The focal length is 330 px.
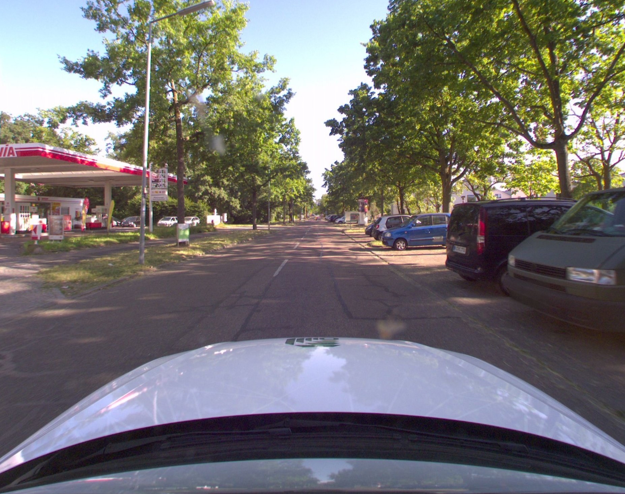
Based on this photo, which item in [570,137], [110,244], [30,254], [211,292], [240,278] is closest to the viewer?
[211,292]

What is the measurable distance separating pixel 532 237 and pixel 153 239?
23.2 m

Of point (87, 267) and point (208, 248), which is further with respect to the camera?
point (208, 248)

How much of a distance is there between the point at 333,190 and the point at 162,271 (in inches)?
2186

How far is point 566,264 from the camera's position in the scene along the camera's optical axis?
396cm

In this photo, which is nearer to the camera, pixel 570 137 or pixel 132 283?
pixel 132 283

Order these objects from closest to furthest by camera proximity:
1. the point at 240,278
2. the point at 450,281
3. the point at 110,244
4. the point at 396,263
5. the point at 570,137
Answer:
the point at 450,281
the point at 240,278
the point at 396,263
the point at 570,137
the point at 110,244

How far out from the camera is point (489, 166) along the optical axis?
2332cm

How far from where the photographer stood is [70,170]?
22767 millimetres

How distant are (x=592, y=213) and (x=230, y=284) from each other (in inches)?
262

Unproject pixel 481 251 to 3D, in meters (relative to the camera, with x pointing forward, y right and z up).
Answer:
(6.17, 3.15, -0.07)

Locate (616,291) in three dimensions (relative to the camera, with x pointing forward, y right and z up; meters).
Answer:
(3.62, 3.26, -0.46)

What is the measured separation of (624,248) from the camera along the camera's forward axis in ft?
11.9

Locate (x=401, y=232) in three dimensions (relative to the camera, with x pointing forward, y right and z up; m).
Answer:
(14.14, 3.83, 0.64)

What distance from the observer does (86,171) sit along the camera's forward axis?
77.0 feet

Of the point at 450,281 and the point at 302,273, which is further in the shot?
the point at 302,273

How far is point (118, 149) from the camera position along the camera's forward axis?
186 feet

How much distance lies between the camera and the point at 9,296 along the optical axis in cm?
721

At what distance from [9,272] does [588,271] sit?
13.9 m

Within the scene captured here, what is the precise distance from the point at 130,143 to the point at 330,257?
11445 millimetres

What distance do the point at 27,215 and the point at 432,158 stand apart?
3096cm

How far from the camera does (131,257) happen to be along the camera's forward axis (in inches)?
496

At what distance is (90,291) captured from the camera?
7808mm
